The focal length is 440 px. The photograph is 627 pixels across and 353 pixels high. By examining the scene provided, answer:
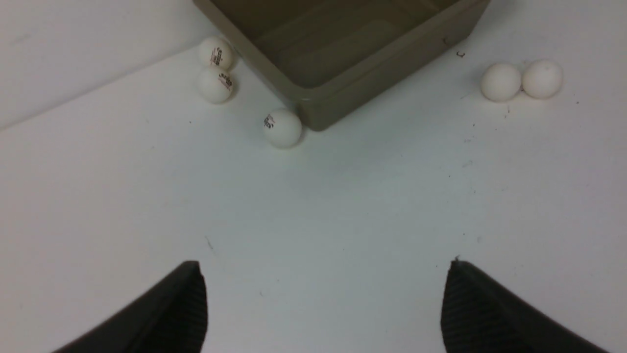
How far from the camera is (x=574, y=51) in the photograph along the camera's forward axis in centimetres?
55.2

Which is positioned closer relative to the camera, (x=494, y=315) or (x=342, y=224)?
(x=494, y=315)

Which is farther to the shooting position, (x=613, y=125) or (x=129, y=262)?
(x=613, y=125)

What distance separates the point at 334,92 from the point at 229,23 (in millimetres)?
134

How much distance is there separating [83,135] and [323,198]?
269 mm

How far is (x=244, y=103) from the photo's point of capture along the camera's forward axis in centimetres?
50.2

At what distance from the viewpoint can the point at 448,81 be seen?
522 mm

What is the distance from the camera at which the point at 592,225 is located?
1.382 ft

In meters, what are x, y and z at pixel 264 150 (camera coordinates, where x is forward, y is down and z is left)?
(0.467, -0.034, 0.055)

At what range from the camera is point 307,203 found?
1.419 feet

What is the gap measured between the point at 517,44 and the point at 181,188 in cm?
44.0

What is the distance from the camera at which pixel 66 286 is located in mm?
388

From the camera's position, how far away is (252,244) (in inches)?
16.11

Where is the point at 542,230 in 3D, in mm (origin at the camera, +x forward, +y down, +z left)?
(418, 45, -212)

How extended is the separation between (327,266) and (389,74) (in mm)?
210

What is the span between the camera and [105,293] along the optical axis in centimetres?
38.5

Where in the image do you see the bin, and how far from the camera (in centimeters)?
[372, 68], 40.1 centimeters

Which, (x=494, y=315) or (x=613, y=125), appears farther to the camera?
(x=613, y=125)
